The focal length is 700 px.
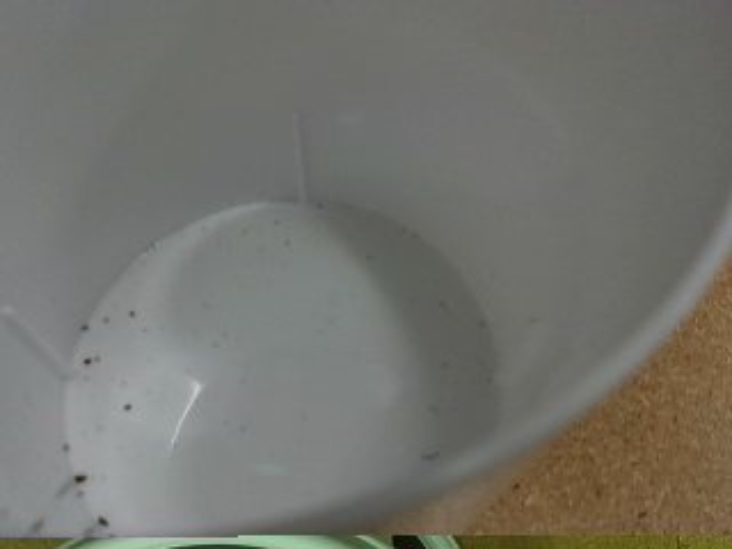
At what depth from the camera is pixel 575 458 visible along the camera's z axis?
0.207 meters

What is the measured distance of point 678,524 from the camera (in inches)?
7.77

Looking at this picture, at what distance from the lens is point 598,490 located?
20.2 centimetres

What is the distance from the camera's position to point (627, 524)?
19.7 cm

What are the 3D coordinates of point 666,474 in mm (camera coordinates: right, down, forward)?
(84, 58, 205)

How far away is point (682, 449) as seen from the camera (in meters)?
0.209

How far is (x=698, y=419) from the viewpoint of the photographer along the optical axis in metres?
0.213

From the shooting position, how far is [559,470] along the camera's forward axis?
20.5cm

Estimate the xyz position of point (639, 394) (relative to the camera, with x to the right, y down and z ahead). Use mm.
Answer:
(81, 37, 217)

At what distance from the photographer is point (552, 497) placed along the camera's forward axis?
0.201 metres

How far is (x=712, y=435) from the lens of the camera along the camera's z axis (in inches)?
8.30

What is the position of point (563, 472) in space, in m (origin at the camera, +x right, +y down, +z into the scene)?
(0.054, 0.058, 0.204)
